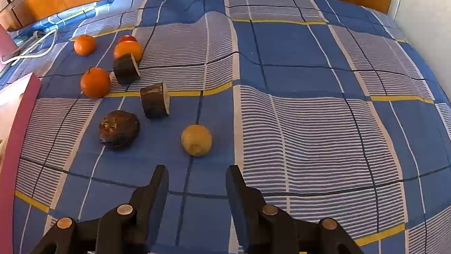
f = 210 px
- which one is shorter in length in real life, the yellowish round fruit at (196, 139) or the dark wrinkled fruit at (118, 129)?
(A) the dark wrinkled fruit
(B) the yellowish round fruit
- B
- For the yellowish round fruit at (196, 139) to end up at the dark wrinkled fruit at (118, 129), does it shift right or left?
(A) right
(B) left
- B
